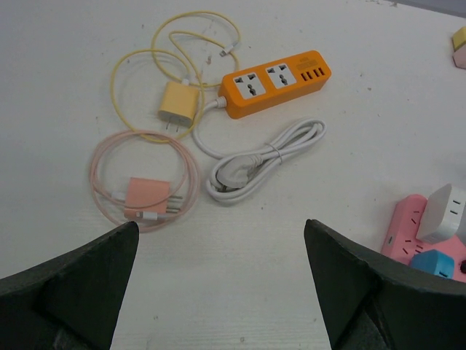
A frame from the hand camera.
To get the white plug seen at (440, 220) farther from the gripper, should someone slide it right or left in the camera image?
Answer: right
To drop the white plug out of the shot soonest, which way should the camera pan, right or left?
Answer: left
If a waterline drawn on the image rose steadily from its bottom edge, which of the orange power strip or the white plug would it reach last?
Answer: the orange power strip
